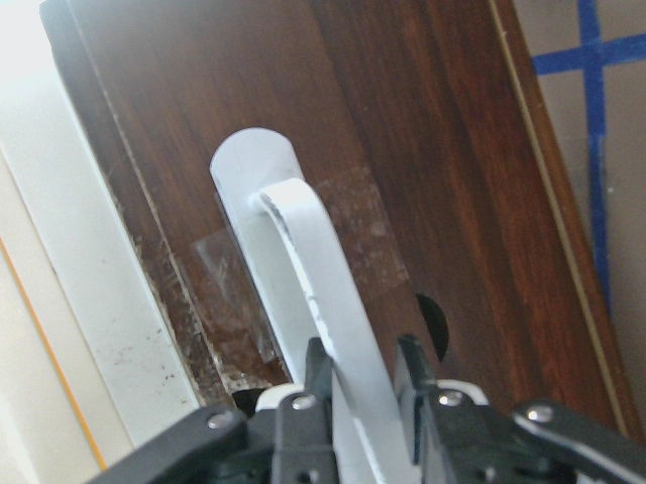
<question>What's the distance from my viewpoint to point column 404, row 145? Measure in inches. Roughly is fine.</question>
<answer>8 inches</answer>
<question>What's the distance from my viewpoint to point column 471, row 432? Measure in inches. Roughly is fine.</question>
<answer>4 inches</answer>
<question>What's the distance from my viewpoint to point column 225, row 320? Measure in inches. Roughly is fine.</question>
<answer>7 inches</answer>
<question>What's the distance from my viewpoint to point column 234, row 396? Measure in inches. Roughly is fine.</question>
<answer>7 inches</answer>
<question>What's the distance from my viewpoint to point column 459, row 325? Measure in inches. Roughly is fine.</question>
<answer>9 inches</answer>
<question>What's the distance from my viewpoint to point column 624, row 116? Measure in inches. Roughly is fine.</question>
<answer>8 inches</answer>
